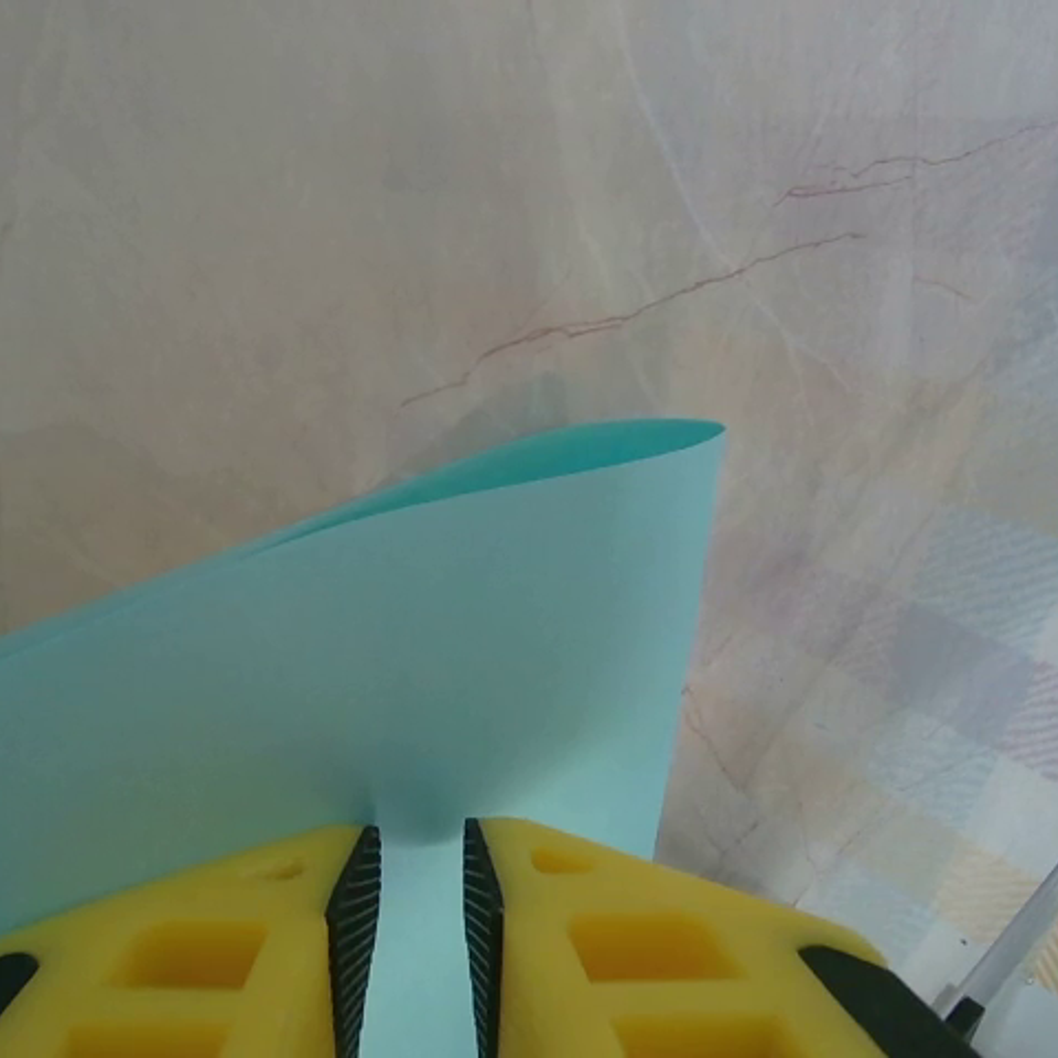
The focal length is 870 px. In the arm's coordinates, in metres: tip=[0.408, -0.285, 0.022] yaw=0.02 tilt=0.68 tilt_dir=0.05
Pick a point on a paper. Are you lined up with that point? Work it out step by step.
Paper: pixel (452, 649)
Going straight down, the gripper lands at: (394, 843)
Error right in the picture ≈ 0.007 m
Error up in the picture ≈ 0.023 m
Picture right, in the arm's axes = (cos(yaw), sin(yaw)) = (cos(0.02), sin(0.02)) = (1.000, 0.020)
Picture up, in the arm's axes = (-sin(yaw), cos(yaw)) = (-0.020, 1.000)
Move = error right * picture right + error up * picture up = 0.007 * (1.000, 0.020) + 0.023 * (-0.020, 1.000) = (0.007, 0.023) m
Target = tip + move = (0.408, -0.285) + (0.007, 0.023) = (0.415, -0.262) m
Length of the move = sqrt(0.007^2 + 0.023^2) = 0.024 m
Lined up (within 0.02 m)? 0.024 >= 0.02, so no
